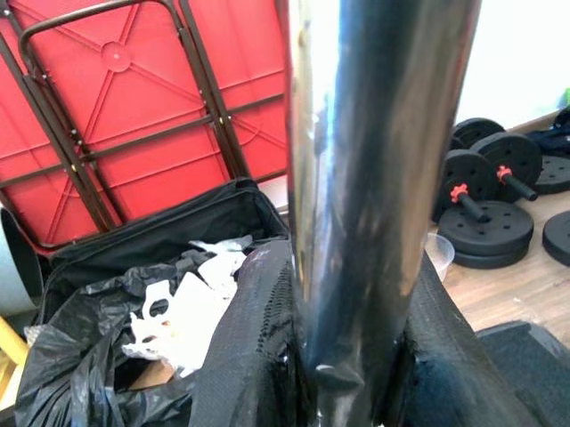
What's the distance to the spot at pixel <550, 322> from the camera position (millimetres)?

632 mm.

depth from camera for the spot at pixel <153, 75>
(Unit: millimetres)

862 mm.

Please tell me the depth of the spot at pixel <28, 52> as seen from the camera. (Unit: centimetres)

77.1 cm.

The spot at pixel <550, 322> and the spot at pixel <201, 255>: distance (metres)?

0.642 m.

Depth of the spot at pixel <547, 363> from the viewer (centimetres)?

56.7 cm.

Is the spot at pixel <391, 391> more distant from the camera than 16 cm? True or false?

False.

